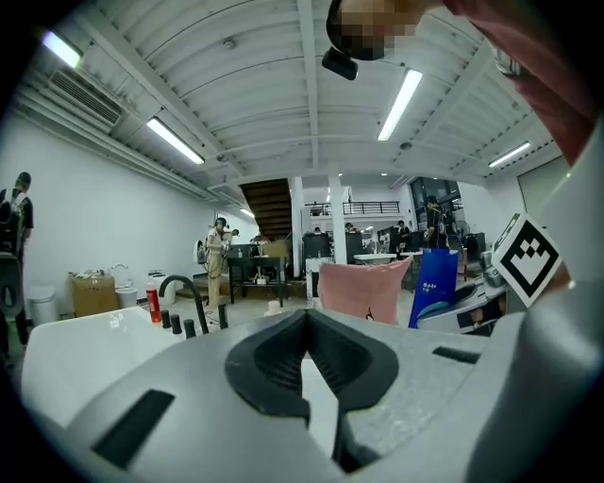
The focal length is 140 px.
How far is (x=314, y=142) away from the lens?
2194 mm

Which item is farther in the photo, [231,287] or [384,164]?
[384,164]

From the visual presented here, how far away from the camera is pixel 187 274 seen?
3101 mm

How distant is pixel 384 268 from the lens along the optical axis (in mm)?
749

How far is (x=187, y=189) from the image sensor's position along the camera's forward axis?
117.31 inches

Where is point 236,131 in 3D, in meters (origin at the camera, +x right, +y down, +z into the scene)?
(-1.142, -1.815, 1.959)

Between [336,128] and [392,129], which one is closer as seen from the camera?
[392,129]

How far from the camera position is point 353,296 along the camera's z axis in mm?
795

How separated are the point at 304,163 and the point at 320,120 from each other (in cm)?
119.6

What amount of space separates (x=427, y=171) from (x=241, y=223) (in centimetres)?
676.1

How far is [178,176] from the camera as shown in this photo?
2400 mm

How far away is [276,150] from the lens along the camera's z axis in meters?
2.596

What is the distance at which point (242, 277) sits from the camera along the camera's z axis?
2826 mm

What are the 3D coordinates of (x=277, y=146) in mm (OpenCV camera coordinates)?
(-497, -1783, 2478)

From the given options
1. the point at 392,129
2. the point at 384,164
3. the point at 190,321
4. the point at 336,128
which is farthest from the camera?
the point at 384,164

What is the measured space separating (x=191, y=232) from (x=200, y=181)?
1.431m

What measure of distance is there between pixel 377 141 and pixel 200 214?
16.023 ft
